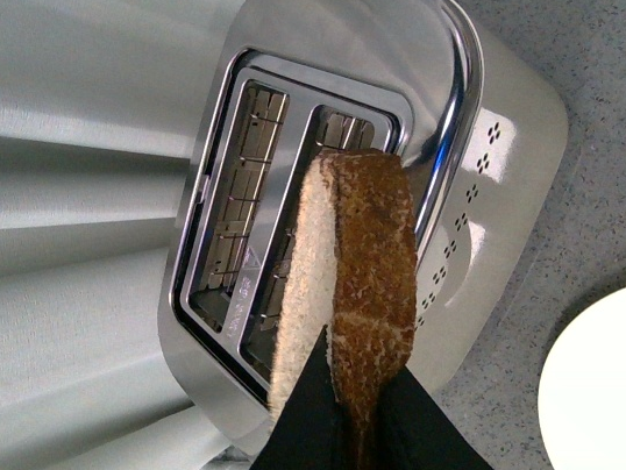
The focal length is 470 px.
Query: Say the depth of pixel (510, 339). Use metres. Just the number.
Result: 0.338
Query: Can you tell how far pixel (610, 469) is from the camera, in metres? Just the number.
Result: 0.300
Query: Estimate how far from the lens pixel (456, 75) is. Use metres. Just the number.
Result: 0.172
